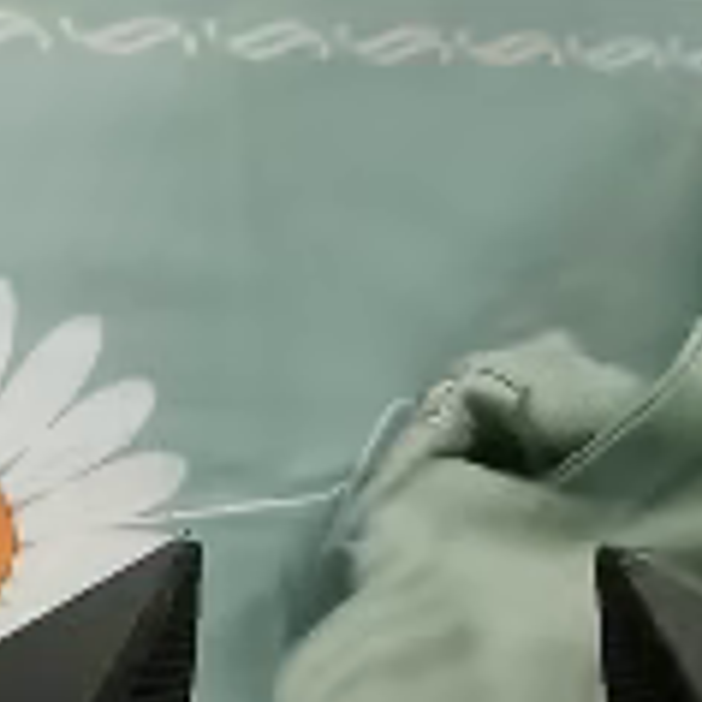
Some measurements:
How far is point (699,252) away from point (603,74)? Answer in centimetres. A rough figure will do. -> 6
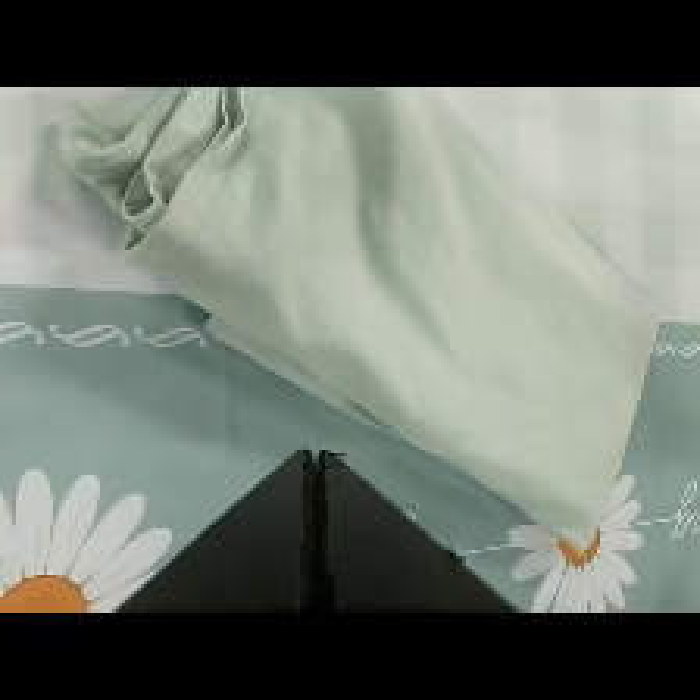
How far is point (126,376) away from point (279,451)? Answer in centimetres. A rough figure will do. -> 8
